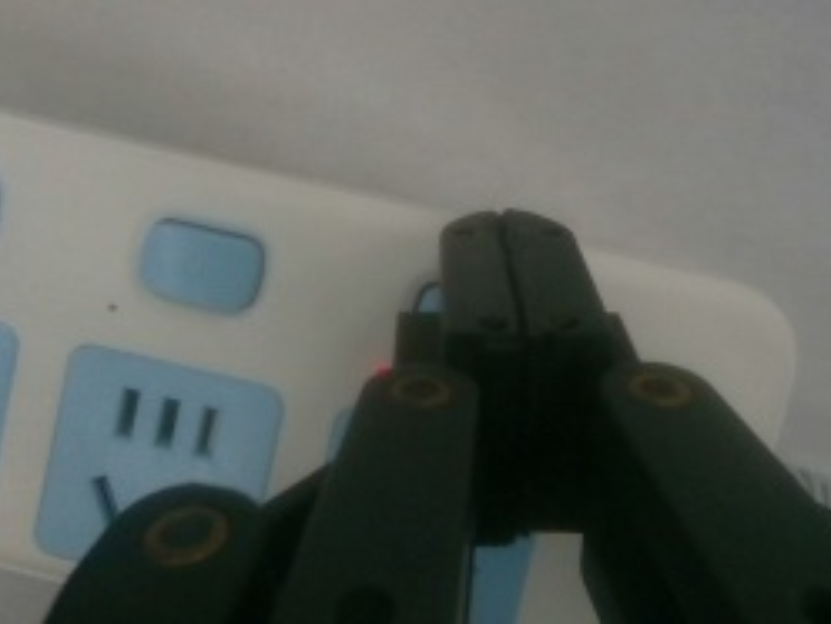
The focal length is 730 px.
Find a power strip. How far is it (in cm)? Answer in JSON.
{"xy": [61, 317], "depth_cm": 11.1}
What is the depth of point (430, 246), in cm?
11.2
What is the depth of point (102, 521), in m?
0.11
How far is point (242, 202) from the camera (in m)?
0.11
